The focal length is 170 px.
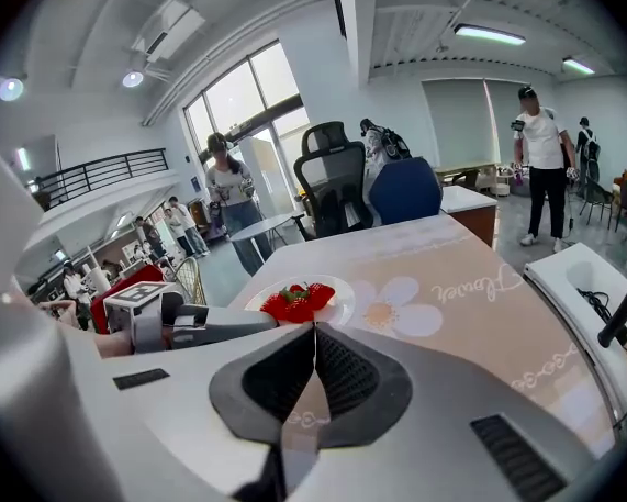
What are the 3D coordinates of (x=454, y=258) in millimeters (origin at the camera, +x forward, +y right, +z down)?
(279, 286, 19)

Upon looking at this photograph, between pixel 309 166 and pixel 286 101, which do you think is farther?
pixel 286 101

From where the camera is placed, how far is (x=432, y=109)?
219.9cm

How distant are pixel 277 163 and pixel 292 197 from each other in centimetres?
90.6

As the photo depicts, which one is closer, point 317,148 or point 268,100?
point 317,148

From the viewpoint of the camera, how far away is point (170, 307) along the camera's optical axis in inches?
5.31

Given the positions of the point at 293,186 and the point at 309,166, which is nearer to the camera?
the point at 309,166

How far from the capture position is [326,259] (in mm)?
458

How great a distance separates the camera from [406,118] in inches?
94.95

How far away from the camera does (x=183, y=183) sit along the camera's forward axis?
4.178m

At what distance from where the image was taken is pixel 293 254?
0.559m

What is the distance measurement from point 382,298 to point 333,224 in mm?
898

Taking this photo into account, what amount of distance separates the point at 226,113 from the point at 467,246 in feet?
17.935

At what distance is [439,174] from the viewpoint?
8.200 ft

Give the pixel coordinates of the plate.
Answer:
(339,292)

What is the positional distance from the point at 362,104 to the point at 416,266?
3.666 meters

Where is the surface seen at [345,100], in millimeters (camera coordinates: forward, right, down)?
(2505, 622, -2936)

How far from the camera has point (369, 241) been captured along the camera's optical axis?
468 mm
